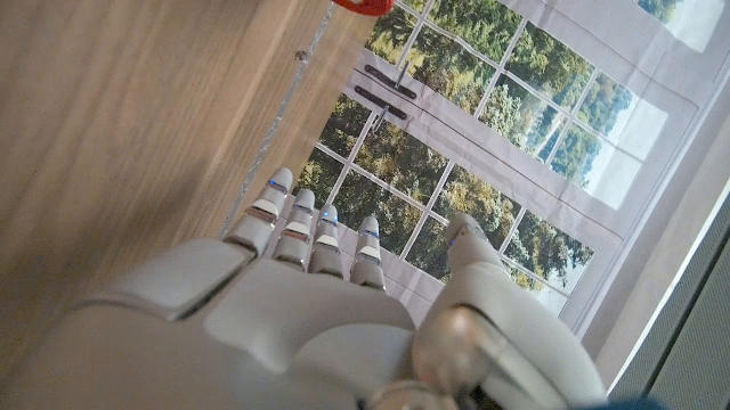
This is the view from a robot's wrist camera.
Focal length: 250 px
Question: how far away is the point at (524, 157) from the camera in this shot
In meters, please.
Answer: About 0.577 meters.

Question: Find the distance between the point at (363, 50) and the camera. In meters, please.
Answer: About 0.546 meters.

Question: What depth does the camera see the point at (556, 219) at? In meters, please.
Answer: About 0.591 meters.

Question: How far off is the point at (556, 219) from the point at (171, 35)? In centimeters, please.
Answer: About 71.3 centimeters.

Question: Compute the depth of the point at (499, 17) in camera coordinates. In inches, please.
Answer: About 22.0 inches.

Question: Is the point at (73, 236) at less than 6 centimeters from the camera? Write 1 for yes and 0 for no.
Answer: 0

